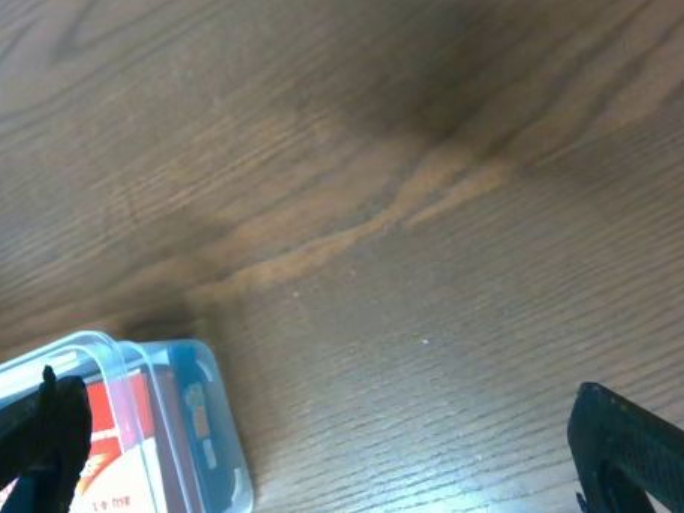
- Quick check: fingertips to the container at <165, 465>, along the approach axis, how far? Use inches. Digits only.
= 4.1
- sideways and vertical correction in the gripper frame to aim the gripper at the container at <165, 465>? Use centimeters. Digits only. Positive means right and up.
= [-8.4, -13.5]
